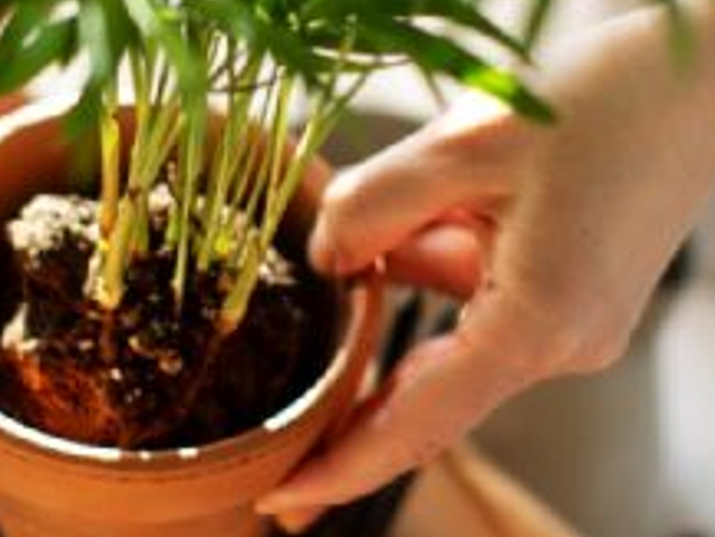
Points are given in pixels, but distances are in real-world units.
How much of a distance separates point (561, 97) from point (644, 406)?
0.35m

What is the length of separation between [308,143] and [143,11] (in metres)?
0.16

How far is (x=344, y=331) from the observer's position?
2.21ft

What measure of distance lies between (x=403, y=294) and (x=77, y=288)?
0.76 ft

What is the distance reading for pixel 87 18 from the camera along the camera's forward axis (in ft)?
1.60

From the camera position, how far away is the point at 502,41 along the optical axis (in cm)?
49

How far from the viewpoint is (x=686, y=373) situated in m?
1.12

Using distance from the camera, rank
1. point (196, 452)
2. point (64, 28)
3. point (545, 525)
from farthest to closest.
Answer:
1. point (545, 525)
2. point (196, 452)
3. point (64, 28)

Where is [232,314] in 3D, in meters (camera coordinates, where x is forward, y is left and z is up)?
(0.65, 0.05, -0.02)

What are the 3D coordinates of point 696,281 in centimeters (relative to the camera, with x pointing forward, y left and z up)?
(120, -22, -1)

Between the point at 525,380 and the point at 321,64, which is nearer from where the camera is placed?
the point at 321,64

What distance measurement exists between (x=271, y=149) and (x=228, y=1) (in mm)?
137

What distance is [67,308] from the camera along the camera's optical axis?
652 mm

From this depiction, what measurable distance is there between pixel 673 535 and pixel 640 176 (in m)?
0.43

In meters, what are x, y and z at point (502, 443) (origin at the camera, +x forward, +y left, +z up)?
(0.92, -0.07, -0.09)

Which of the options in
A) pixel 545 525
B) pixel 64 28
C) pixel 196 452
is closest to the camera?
pixel 64 28

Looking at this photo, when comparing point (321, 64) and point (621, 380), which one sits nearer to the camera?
point (321, 64)

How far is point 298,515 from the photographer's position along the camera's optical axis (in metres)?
0.68

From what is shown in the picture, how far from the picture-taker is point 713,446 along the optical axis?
1.06 metres

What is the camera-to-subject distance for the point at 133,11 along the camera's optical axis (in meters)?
0.49

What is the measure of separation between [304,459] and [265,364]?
1.5 inches

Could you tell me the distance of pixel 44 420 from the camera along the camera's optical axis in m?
0.65
